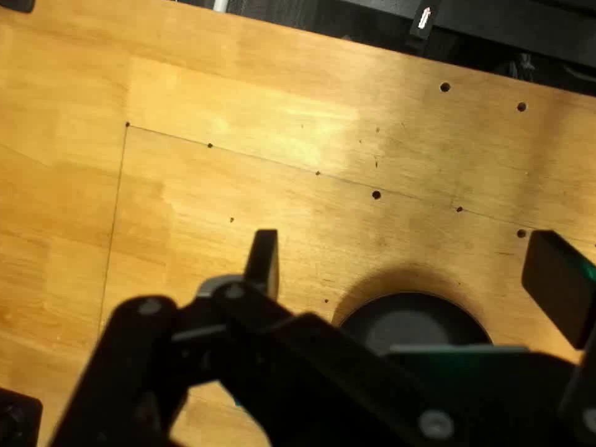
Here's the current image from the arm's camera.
Question: depth of the point at 360,277
Use centimeters. Format: JSON
Answer: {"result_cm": 55.2}

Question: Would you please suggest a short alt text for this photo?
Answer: Robot gripper above a wooden tabletop

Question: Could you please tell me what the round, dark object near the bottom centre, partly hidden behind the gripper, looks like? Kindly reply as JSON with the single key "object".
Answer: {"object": "black round bowl or dish"}

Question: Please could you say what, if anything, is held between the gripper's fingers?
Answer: Nothing that can be seen

Question: depth from camera for the bowl at 410,320
Use centimeters. Format: JSON
Answer: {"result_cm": 53.9}

